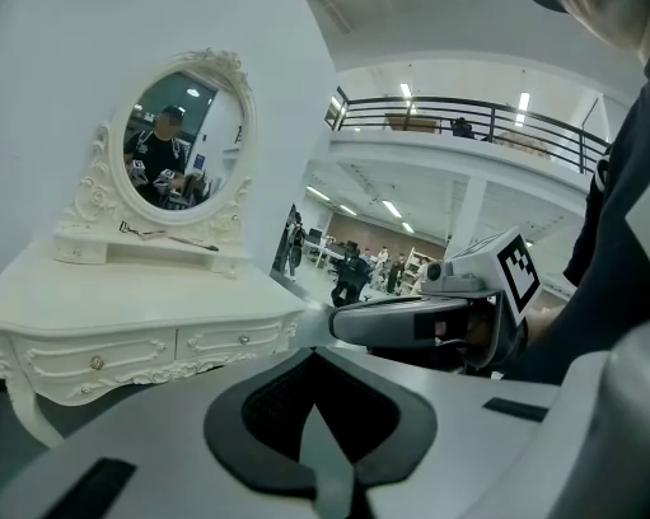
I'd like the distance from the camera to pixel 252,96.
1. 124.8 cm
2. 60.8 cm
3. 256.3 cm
2
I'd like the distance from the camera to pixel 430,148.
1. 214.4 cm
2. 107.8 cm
1
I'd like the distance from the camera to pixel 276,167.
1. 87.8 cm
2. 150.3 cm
1
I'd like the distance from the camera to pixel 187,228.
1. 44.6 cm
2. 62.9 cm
2
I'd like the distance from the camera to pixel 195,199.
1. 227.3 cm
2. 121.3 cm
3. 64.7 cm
3
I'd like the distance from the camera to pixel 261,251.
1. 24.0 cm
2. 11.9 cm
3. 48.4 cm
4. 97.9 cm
4
